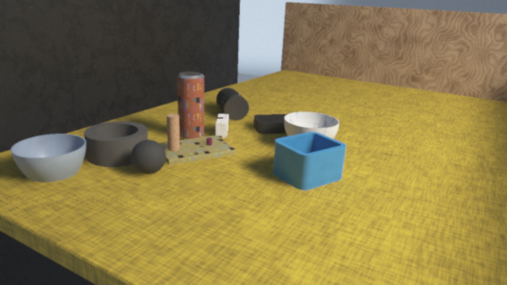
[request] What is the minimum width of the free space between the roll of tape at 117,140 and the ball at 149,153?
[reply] ~1.8 centimeters
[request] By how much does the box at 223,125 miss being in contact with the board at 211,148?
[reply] ~0.8 centimeters
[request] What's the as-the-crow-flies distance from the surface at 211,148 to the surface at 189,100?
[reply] ~10.9 centimeters
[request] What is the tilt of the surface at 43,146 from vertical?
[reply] ~15 degrees
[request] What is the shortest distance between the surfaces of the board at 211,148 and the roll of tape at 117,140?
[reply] ~1.8 centimeters
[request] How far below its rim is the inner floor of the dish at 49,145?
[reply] ~4.3 centimeters
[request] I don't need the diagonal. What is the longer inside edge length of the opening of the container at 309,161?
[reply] ~8.2 centimeters
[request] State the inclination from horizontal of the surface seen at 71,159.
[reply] ~78 degrees
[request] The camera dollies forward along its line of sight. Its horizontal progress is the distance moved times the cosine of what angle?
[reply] ~21 degrees
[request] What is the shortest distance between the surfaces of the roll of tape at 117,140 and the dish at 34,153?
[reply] ~0.6 centimeters
